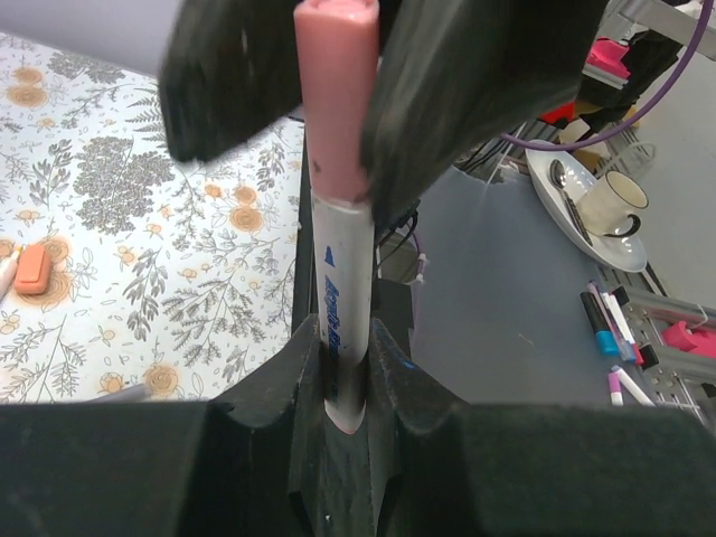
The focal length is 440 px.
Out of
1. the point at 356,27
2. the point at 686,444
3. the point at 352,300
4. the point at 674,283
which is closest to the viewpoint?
the point at 686,444

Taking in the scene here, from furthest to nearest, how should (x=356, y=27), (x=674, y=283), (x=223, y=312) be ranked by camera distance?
(x=674, y=283) > (x=223, y=312) > (x=356, y=27)

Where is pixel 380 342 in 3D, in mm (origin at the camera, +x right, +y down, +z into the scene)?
(8, 18, 113)

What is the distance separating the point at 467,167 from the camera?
0.78m

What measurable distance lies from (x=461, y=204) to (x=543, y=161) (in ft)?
0.85

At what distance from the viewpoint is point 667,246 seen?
2202 mm

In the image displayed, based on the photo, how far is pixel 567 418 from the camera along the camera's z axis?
1.31 inches

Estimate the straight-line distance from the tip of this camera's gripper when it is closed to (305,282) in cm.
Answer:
36.2

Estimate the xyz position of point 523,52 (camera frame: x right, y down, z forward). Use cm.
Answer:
(3.6, -4.6, 9.0)

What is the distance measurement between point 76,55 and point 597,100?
1.43 m

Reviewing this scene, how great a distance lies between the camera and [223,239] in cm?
50.2

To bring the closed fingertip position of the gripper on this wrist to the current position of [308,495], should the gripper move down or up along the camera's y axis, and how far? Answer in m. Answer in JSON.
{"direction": "down", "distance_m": 0.023}

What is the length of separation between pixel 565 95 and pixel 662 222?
268.8 cm

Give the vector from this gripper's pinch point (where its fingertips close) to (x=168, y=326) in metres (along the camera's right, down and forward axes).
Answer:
(-0.172, 0.033, 0.269)

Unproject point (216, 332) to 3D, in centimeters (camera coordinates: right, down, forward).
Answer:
(-13.1, 5.9, 43.2)

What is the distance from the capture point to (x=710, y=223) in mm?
2024

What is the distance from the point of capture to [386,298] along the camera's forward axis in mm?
537

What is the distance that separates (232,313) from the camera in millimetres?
451

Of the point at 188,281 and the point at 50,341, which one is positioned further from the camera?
the point at 188,281

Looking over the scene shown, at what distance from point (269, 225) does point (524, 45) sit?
0.47 m

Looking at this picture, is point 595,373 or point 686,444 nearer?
point 686,444

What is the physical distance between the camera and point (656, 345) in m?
0.66

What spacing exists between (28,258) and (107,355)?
0.376 feet

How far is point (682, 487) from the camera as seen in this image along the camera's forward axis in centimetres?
3.0

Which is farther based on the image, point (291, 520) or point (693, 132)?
point (693, 132)

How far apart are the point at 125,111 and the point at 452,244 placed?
0.48 meters

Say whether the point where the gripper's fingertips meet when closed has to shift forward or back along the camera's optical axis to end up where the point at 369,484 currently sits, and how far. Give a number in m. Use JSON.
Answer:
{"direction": "forward", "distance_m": 0.249}
